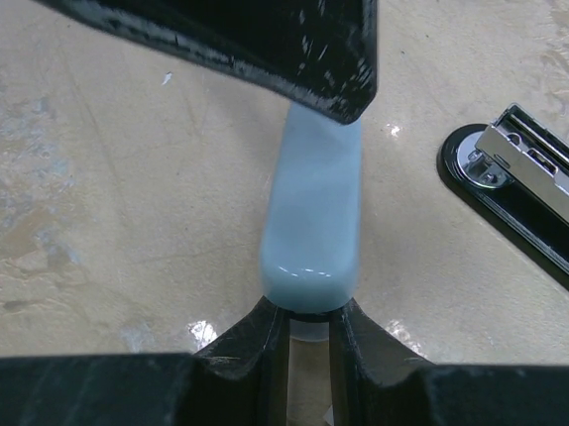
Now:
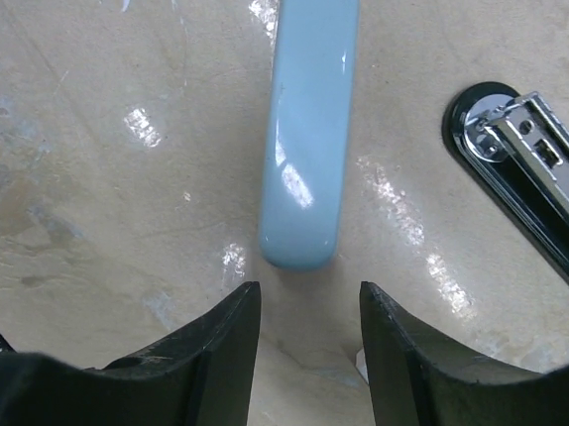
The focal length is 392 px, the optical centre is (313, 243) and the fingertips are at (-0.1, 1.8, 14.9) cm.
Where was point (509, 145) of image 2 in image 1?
[504, 163]
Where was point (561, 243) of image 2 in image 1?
out of view
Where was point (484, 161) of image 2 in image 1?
[485, 189]
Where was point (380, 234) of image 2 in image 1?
[380, 265]
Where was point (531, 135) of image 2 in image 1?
[521, 146]
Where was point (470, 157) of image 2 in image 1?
[469, 186]
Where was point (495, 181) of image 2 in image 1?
[500, 210]
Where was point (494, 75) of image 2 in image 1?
[481, 124]
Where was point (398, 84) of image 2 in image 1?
[391, 131]
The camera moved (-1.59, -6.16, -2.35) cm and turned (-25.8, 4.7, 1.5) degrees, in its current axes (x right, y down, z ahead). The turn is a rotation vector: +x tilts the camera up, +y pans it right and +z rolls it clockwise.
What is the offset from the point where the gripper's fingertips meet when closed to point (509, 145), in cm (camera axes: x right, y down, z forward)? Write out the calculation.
In image 1: (504, 163)
Lens distortion: small
Without the rotation = (504, 163) rotated by (25.8, -4.7, -1.5) degrees = (498, -54)
Parallax in y = -54 − 145 = -199 px
Pixels from centre = -54 − 243 = -297 px
Depth = (focal length × move down − pixels from centre × move ahead) / parallax = (392 × (-6.16) − (-297) × (-2.35)) / (-199) = (-2414.72 − 697.95) / (-199) = -3112.67 / (-199) = 15.6 cm
Right of the camera = (x − centre x) × depth / focal length = (509 − 313) × 15.6 / 392 = 7.8 cm
Down from the camera = (y − centre y) × depth / focal length = (145 − 243) × 15.6 / 392 = -3.9 cm
From the fingertips = (right, down, depth) − fingertips = (7.8, -3.9, 15.6) − (-0.1, 1.8, 14.9) = (7.9, -5.7, 0.7) cm
Would closing now pinch that exact spot? no
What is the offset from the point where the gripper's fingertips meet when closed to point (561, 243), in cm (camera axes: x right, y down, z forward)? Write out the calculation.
In image 1: out of view, so can't triangulate
Estimated depth ≈ 17.6 cm
Right of the camera ≈ 11.3 cm
Down from the camera ≈ 0.0 cm
From the fingertips = (right, down, depth) − fingertips = (11.3, 0.0, 17.6) − (-0.1, 1.8, 14.9) = (11.4, -1.8, 2.7) cm
Would closing now pinch that exact spot? no
